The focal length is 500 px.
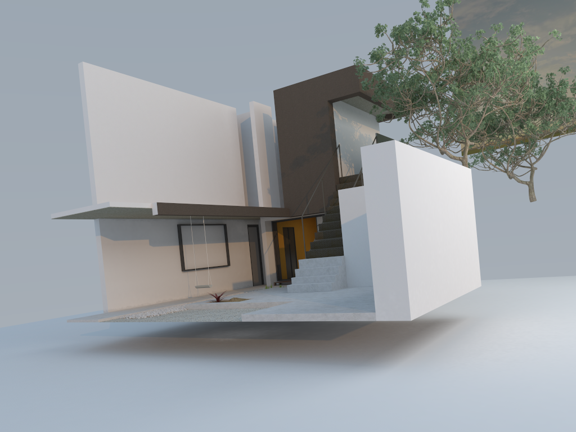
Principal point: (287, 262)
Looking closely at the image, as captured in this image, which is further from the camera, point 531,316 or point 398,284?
point 531,316

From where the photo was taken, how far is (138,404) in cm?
607

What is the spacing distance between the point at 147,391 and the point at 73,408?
930mm

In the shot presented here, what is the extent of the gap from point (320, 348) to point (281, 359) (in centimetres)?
89

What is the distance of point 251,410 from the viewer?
17.7 ft

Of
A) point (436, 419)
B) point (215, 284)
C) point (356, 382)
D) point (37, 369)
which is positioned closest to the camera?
point (436, 419)

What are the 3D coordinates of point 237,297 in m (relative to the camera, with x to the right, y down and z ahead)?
(-1.11, 0.76, 10.82)

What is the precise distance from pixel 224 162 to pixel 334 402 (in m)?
11.3

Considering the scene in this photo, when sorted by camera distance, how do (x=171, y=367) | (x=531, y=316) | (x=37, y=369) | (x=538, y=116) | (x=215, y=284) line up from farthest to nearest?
(x=538, y=116)
(x=215, y=284)
(x=531, y=316)
(x=37, y=369)
(x=171, y=367)

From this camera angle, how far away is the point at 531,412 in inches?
180

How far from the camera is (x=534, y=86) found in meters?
16.1

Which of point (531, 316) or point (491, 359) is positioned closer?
point (491, 359)

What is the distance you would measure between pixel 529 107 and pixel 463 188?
28.0 feet

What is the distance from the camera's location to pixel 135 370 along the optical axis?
8.10 metres

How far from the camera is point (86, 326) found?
1536 centimetres

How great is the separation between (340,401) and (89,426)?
2749mm

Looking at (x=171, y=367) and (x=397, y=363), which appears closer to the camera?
(x=397, y=363)

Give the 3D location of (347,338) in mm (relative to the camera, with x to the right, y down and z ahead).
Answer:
(1106, 1392, 9165)

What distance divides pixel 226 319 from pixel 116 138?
6223mm

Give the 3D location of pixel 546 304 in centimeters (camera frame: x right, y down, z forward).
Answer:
(570, 92, 1095)

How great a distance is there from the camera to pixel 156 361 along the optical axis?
28.6ft

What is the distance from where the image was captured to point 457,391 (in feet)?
17.7

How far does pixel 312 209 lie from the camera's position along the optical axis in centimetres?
1424
